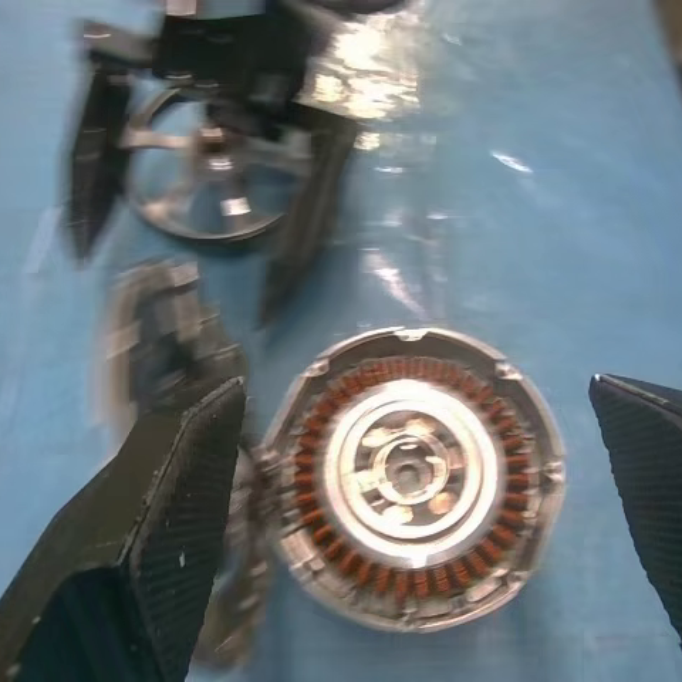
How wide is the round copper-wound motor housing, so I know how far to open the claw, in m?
0.091 metres, roughly.

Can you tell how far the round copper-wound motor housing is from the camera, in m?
Roughly 0.182 metres from the viewpoint.

